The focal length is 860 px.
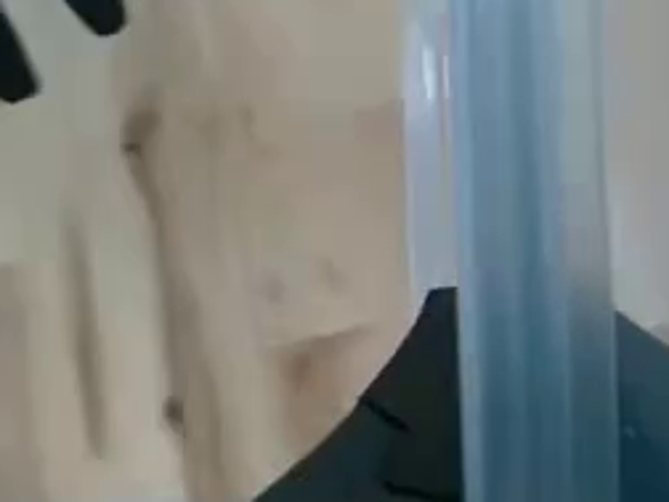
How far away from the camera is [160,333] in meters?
0.334

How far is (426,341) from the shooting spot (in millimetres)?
88

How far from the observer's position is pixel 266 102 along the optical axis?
1.139 feet

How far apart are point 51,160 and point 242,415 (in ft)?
0.426

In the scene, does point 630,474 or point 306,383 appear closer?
point 630,474

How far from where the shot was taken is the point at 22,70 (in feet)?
0.771

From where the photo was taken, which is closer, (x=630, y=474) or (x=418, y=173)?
(x=630, y=474)

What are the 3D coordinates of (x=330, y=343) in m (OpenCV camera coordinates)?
(0.000, 0.033, 0.321)

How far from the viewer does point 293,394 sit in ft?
1.048

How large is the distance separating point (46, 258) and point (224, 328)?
0.077m

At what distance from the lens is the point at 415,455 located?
66 mm

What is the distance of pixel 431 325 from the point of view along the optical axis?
0.093 meters

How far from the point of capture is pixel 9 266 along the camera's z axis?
352 mm

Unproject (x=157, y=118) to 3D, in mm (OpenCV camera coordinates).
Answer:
(-69, -53, 355)

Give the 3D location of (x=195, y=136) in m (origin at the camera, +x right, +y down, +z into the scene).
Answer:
(-0.054, -0.046, 0.350)

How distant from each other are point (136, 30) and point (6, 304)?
0.120 m

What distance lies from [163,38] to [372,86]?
9.1 cm

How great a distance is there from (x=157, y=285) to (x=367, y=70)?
116mm

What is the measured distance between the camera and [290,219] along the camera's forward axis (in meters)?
0.335

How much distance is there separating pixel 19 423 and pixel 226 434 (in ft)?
0.256
